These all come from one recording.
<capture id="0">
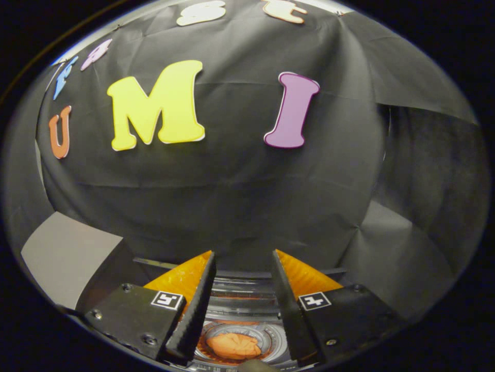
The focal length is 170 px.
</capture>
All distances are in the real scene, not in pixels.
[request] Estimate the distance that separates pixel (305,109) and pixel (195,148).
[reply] Approximately 0.377 meters
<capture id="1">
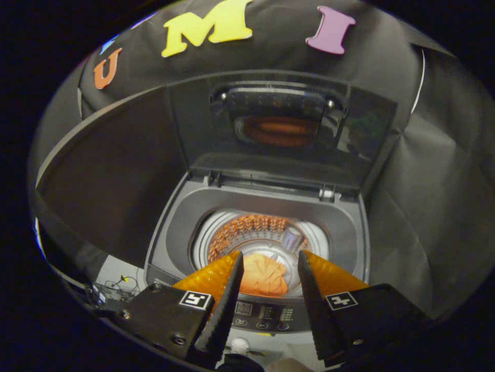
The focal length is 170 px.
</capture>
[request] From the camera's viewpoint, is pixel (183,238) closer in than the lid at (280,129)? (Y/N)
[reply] N
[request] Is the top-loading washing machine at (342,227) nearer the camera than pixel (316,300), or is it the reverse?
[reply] Pixel (316,300)
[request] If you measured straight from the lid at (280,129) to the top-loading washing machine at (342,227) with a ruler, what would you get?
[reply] Approximately 0.226 meters
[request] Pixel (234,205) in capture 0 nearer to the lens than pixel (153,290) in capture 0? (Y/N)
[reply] N
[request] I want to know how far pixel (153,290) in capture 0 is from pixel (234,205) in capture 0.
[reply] Approximately 0.538 meters
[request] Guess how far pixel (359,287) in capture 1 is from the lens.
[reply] Approximately 0.062 meters
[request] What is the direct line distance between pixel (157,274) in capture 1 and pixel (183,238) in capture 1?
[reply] Approximately 0.108 meters
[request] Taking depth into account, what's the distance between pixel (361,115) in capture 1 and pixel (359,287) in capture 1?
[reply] Approximately 0.250 meters
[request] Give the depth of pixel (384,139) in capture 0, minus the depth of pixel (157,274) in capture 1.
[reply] 0.180 meters
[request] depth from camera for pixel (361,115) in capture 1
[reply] Approximately 0.183 meters
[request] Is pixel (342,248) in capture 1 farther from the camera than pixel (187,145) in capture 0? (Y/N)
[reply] N
